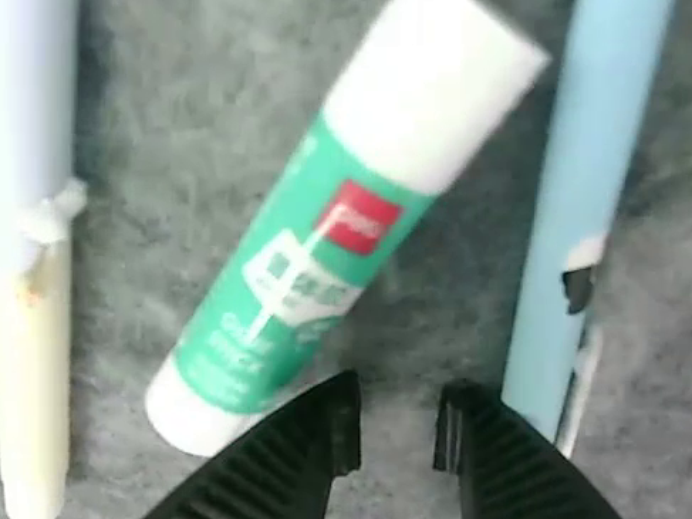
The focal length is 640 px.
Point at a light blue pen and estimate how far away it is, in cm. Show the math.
Location: (590, 194)
Endpoints: (539, 184), (617, 202)
Size in pixels = √((617 - 539)² + (202 - 184)²) = 80 px
True size ≈ 1.1 cm
Distance from the camera = focal length · true size / size in pixels = 640 · 1.1 / 80 = 8.8 cm
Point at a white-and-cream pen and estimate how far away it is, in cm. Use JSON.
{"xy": [22, 236], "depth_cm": 9.5}
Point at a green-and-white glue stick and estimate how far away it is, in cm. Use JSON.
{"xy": [348, 208], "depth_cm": 8.1}
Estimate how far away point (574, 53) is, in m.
0.082
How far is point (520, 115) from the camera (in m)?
0.090
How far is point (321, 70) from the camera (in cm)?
8.9
